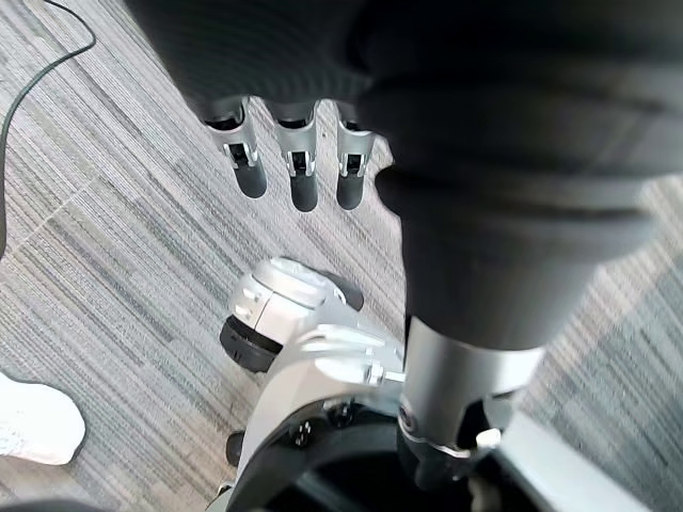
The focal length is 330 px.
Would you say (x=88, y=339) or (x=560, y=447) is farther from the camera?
(x=88, y=339)

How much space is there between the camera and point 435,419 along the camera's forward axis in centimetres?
11.9

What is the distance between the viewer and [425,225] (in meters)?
0.073

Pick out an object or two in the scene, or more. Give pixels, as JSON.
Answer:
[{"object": "white shoe", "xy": [33, 420]}]

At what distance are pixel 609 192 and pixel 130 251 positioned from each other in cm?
66.7

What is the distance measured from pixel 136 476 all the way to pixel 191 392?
0.559 ft

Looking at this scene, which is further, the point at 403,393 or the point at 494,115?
the point at 403,393

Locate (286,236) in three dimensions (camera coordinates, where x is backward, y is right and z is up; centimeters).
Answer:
(-61.4, -11.4, 6.9)

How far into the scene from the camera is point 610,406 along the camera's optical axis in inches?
28.83

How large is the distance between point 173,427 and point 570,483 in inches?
25.30

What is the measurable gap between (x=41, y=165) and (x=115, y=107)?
15.7 centimetres

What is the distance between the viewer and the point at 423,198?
0.230 ft

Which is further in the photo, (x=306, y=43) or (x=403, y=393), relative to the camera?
(x=403, y=393)

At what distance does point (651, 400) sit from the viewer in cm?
74.9

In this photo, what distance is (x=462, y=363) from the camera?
8.7 cm

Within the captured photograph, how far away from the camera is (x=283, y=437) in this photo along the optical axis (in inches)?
7.20

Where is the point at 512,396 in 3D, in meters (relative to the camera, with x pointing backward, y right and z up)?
(-0.108, 0.053, -0.039)

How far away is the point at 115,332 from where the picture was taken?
0.576 meters
